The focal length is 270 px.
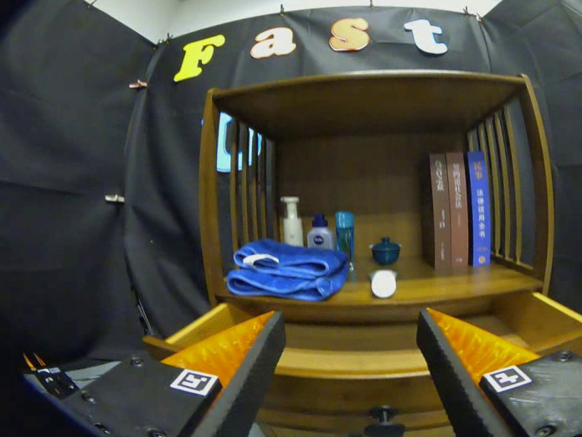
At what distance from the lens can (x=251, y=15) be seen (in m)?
1.171

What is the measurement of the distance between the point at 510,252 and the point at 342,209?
0.426 m

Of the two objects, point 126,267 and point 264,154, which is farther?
point 126,267

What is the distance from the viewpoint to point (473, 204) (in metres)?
0.454

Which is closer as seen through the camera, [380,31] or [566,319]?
[566,319]

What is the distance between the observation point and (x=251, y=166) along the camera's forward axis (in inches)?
24.08

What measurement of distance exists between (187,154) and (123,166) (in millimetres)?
401

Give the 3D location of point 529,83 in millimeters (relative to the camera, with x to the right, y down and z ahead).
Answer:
(370, -254, 262)

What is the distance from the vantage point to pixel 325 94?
16.31 inches

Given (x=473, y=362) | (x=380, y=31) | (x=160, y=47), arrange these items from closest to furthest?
(x=473, y=362) < (x=380, y=31) < (x=160, y=47)

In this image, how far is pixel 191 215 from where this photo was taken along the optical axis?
115.5 centimetres

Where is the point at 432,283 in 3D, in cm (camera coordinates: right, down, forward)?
(23.5, 13.1, 41.1)

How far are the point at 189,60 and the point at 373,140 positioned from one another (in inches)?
48.47

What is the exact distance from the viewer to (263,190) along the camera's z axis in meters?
0.660

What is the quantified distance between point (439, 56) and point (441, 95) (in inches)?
35.72

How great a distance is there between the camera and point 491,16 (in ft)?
2.495

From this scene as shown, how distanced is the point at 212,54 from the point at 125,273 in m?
1.329

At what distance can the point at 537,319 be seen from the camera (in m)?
0.254

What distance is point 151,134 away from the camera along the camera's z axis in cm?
121.0

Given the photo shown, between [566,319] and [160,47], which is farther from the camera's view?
[160,47]

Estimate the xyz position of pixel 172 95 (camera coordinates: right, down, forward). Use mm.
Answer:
(-666, -707, 1210)

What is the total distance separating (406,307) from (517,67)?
4.121ft

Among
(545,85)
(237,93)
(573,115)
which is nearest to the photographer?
(237,93)
